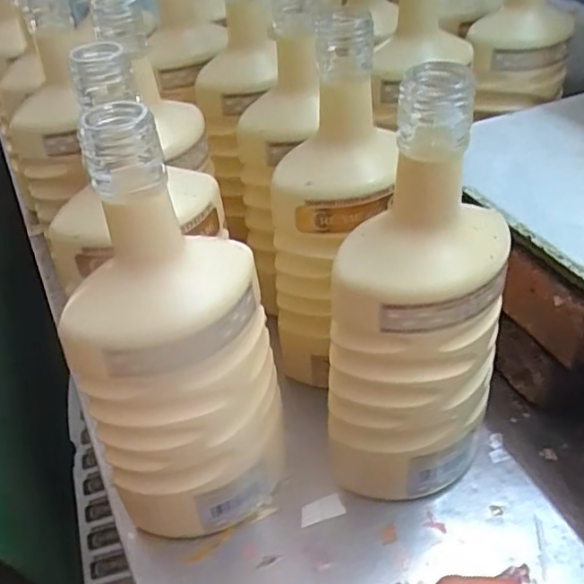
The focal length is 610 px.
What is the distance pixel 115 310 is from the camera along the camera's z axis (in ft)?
0.906

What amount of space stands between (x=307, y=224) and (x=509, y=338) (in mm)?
178

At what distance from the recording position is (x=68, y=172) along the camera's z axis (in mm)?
453

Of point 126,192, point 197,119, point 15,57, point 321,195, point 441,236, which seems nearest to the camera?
point 126,192

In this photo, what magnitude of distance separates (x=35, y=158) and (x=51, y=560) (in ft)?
1.193

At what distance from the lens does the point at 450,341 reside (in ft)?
0.988

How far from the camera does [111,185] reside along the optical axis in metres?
0.255

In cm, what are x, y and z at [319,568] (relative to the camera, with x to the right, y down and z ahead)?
(1.6, 16.2, 35.9)

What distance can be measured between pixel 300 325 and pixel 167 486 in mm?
144

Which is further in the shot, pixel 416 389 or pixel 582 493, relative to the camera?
pixel 582 493

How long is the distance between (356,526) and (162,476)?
12.5 cm

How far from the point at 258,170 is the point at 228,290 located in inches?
6.54

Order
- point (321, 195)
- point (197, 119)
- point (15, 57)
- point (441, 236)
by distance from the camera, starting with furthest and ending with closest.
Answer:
point (15, 57)
point (197, 119)
point (321, 195)
point (441, 236)

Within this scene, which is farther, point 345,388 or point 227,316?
point 345,388

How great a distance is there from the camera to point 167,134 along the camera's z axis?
0.392 metres

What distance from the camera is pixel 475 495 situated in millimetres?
388

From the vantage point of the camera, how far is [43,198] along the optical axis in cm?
47.3

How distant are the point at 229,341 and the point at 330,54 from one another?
0.168 metres

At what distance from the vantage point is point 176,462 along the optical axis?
32.7 cm

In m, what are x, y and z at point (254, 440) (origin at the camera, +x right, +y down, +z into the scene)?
(-0.021, 0.084, 0.346)

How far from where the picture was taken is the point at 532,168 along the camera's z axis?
44.2 cm

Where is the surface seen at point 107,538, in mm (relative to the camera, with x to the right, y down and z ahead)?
(-125, 168, 418)

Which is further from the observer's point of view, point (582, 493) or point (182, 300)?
point (582, 493)
